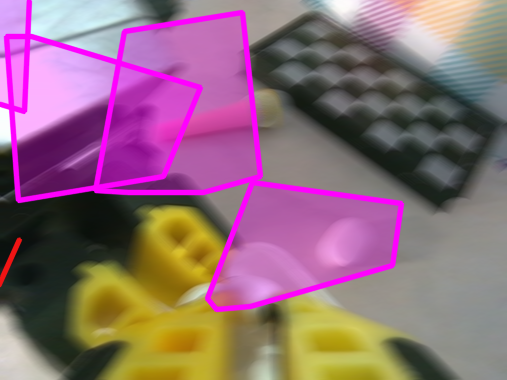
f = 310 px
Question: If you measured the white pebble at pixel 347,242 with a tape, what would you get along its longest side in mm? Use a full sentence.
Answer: At full length, the white pebble at pixel 347,242 measures close to 61 mm.

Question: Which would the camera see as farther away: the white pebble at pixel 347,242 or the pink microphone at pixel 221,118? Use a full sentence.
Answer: In terms of distance to the camera, between the white pebble at pixel 347,242 and the pink microphone at pixel 221,118 the larger belongs to the pink microphone.

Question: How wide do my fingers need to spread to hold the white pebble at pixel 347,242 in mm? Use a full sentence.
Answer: The white pebble at pixel 347,242 has a width of 41 mm.

